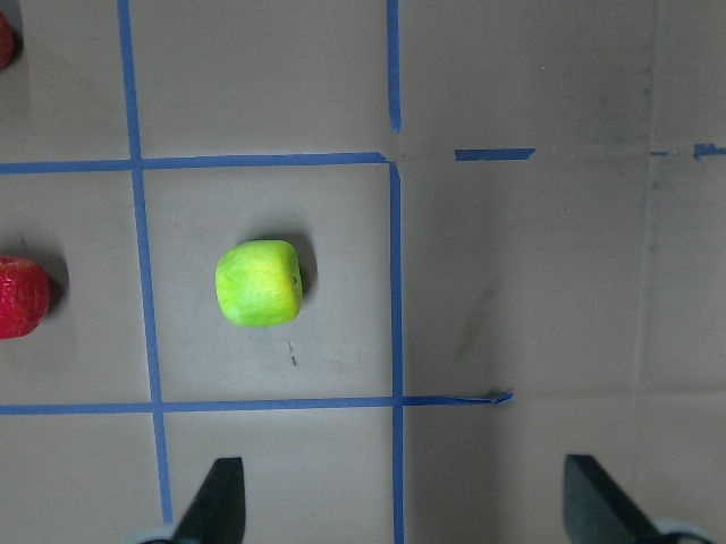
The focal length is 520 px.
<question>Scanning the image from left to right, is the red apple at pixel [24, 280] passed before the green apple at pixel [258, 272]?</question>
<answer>yes</answer>
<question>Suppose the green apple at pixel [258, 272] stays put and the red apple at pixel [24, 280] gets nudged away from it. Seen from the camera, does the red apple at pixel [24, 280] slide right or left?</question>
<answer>left</answer>
